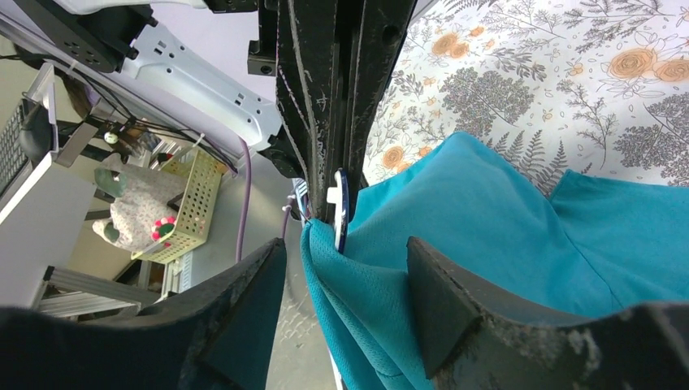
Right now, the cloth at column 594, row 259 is 27.8cm from the gripper tips.
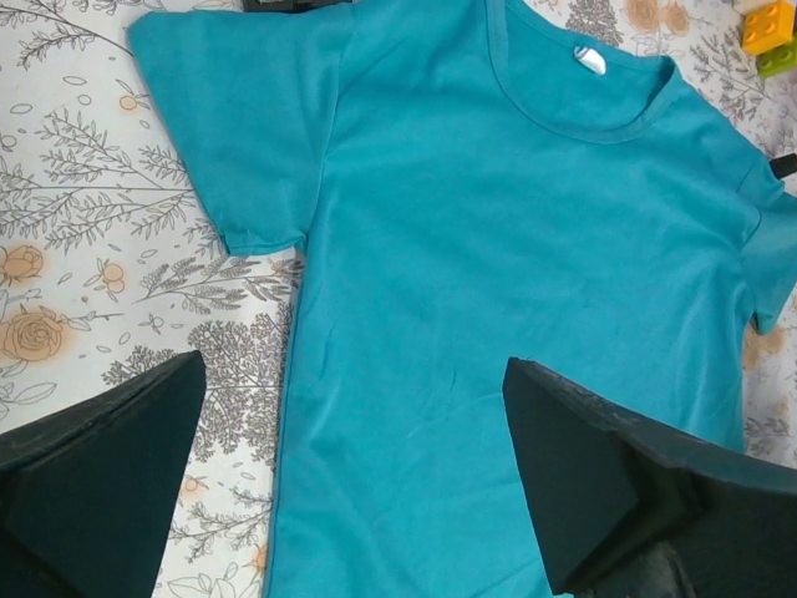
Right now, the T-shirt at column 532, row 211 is 29.7cm from the gripper tips.
